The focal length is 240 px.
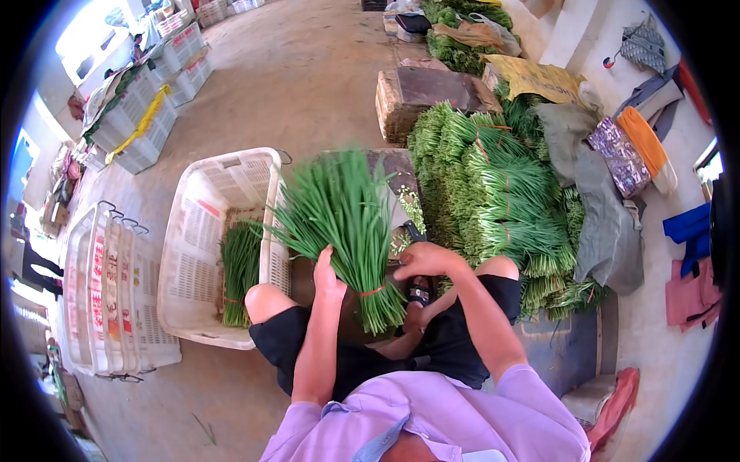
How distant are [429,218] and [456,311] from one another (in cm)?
55.0

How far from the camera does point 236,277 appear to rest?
33.47 inches

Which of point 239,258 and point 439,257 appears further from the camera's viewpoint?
point 239,258

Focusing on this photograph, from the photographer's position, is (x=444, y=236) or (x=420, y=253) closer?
(x=420, y=253)

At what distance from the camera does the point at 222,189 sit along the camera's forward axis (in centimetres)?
92.9

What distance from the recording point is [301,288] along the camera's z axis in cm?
86.0

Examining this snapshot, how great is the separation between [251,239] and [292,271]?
8.68 inches

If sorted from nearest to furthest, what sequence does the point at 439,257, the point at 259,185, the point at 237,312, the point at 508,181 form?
the point at 439,257 → the point at 508,181 → the point at 237,312 → the point at 259,185

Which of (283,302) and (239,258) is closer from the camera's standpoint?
(283,302)

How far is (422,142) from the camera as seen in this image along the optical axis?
0.921 metres

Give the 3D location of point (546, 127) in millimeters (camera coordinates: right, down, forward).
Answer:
(777, -459, 733)

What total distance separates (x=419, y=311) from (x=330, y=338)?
41.8cm

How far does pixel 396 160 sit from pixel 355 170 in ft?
1.332

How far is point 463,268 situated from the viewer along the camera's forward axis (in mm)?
429

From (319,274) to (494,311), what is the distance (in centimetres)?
37.4

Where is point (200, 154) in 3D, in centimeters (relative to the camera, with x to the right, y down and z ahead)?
(-111.3, -52.1, 122.0)

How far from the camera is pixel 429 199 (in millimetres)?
1011

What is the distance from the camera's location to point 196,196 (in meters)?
0.816

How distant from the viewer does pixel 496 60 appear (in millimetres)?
878

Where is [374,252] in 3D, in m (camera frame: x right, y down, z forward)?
(0.015, 0.043, 0.510)

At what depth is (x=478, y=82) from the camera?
1060 millimetres

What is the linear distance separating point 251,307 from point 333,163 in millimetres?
373

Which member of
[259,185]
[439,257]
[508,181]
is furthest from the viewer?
[259,185]
